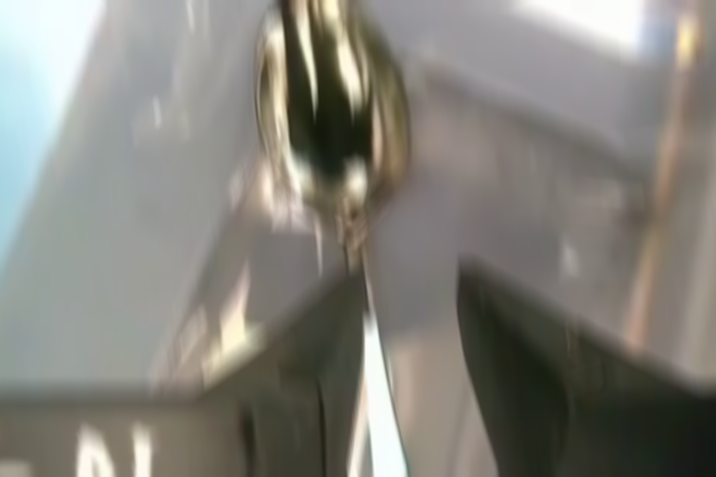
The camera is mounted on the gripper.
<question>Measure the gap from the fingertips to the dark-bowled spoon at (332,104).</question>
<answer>~5.5 centimetres.</answer>
